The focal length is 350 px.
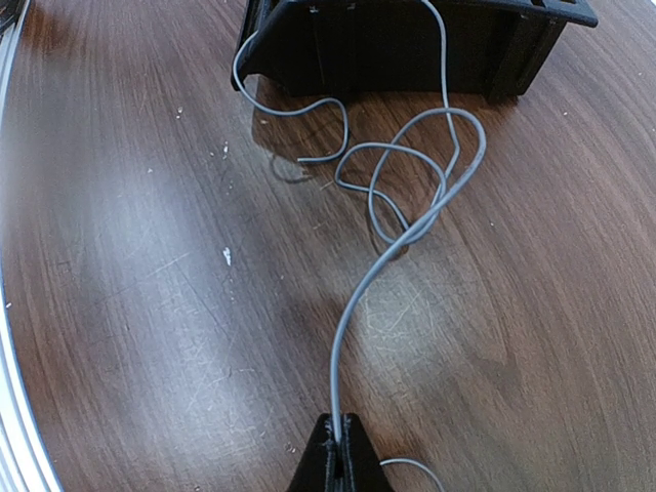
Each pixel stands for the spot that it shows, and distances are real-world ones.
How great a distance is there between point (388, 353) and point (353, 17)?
0.147 metres

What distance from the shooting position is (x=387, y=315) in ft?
0.518

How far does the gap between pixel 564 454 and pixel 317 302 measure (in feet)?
0.516

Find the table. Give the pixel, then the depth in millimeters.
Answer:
[134, 257], 172 millimeters

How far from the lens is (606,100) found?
7.14 inches

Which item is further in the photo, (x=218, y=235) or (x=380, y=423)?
(x=218, y=235)

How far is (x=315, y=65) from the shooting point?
157mm

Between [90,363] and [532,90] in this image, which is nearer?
[90,363]

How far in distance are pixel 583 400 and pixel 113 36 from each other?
43.0 cm

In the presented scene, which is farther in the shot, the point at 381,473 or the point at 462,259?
the point at 462,259

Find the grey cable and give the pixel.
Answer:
[334,370]

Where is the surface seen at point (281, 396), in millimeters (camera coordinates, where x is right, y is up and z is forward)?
(-24, -71, 151)

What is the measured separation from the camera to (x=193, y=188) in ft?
0.592

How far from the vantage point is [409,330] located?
0.510ft

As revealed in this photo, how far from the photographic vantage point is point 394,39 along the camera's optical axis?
0.456 ft

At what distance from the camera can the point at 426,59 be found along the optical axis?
154mm

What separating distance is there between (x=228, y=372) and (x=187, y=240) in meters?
0.071

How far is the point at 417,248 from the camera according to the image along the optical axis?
0.165 metres

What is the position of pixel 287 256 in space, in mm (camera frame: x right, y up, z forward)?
(-22, -6, 168)
